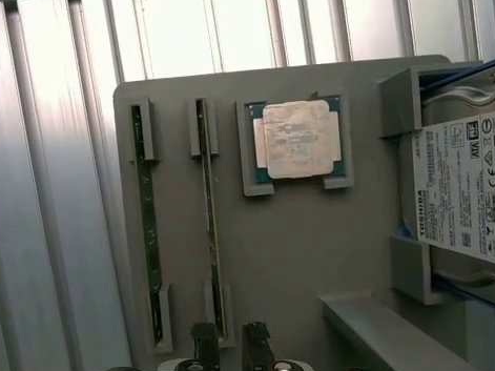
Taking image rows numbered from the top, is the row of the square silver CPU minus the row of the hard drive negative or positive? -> Negative
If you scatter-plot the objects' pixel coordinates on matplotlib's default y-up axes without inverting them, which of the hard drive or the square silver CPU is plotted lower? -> The square silver CPU
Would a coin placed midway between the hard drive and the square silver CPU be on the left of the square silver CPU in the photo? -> No
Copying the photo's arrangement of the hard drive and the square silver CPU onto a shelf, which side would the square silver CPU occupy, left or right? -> Left
